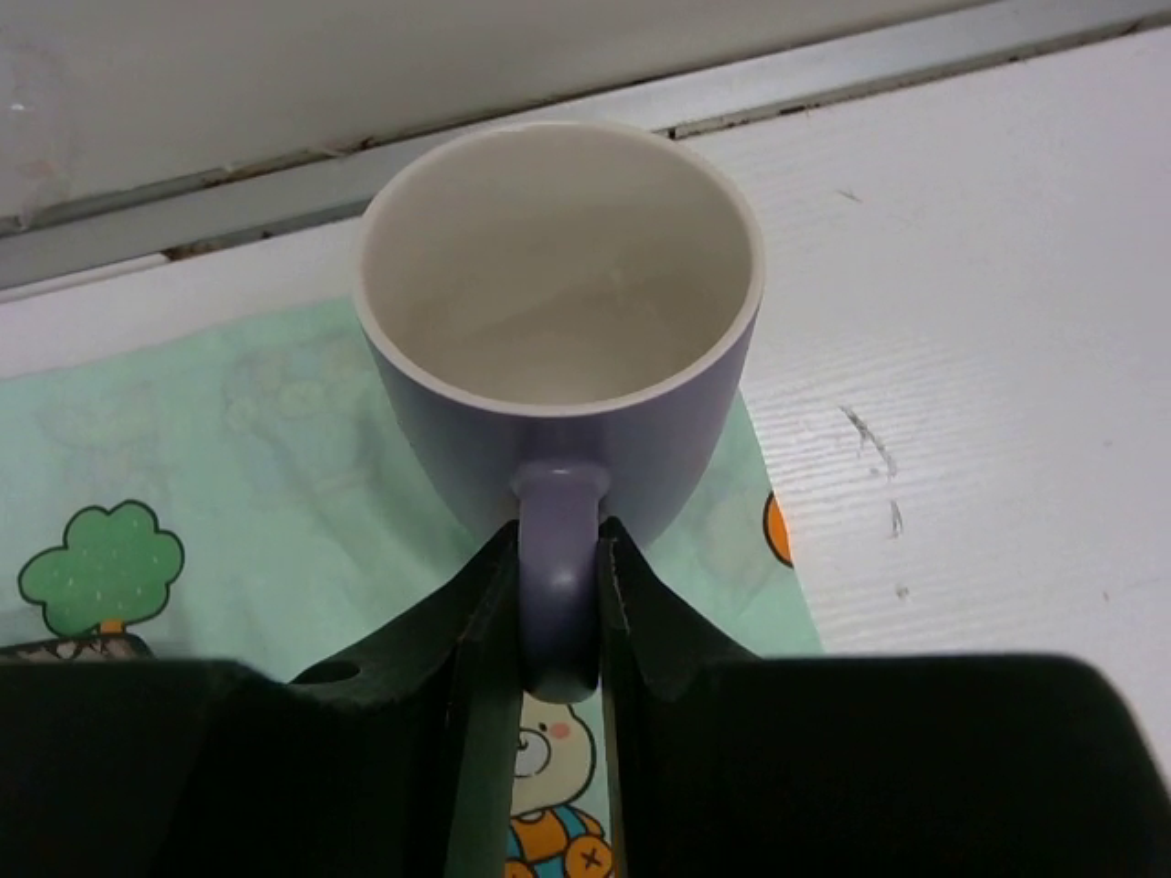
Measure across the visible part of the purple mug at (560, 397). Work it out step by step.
True size ≈ 7.7 cm
Opposite edges: (423, 464), (758, 303)
Size in pixels = √((758 − 423)² + (464 − 303)²) = 372 px
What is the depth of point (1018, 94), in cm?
26.0
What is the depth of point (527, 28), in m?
0.254
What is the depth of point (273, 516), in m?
0.240
